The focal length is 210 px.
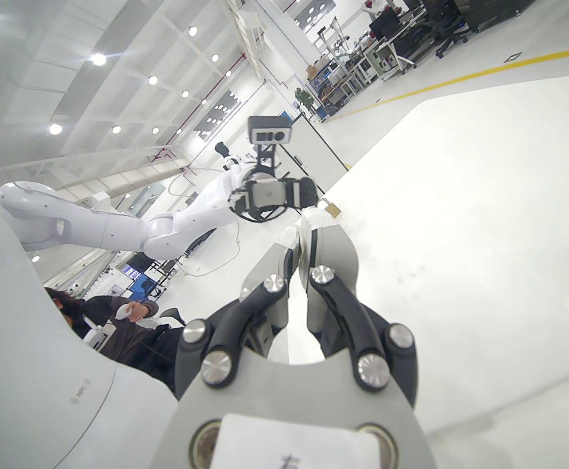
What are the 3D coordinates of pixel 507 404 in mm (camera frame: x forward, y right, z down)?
(130, 146, 125)

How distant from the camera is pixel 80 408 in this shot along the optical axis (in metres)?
0.274

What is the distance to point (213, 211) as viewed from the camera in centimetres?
51.1

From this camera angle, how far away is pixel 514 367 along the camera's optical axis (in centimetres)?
14.0

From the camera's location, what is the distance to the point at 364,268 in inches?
13.13

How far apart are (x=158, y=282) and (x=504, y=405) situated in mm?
7129

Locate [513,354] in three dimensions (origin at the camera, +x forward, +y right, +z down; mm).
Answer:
(146, 163, 99)

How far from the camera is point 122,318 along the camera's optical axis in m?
1.111

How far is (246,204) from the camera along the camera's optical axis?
38.0 centimetres

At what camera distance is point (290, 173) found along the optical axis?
2.046 metres

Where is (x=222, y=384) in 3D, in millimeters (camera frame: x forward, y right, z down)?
(59, -20, 47)

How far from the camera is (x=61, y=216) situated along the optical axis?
1.417 feet

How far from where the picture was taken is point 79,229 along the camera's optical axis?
1.504ft

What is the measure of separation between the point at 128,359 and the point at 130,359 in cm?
1.2

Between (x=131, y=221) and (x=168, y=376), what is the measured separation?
94.4 centimetres

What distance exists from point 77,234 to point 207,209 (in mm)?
305
